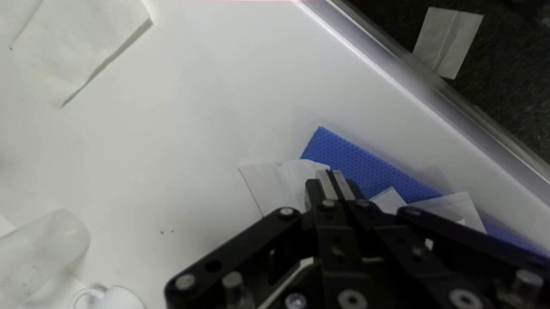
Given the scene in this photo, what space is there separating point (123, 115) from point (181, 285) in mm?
285

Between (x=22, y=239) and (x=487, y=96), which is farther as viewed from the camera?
(x=487, y=96)

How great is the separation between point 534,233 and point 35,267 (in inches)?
20.91

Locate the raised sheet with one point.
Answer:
(296, 174)

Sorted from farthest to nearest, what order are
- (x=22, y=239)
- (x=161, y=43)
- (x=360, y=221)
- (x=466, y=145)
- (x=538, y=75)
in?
1. (x=538, y=75)
2. (x=22, y=239)
3. (x=161, y=43)
4. (x=466, y=145)
5. (x=360, y=221)

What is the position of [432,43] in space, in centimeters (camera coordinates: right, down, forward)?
(52.5, -36.1, 95.5)

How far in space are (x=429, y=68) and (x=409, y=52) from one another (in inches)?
3.37

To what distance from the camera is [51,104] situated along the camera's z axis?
35.4 centimetres

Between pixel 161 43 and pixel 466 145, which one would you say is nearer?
pixel 466 145

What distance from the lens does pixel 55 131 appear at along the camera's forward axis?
37.2 cm

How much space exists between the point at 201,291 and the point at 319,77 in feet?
0.624

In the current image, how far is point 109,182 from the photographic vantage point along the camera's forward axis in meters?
0.377

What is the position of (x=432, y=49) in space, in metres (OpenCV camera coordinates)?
(0.530, -0.344, 0.962)

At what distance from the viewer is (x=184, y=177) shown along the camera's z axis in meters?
0.328

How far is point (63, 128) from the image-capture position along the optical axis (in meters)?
0.365

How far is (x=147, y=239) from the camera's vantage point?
0.400 m

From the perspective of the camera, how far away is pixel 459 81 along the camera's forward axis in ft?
3.213

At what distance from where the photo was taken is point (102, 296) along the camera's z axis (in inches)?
18.23
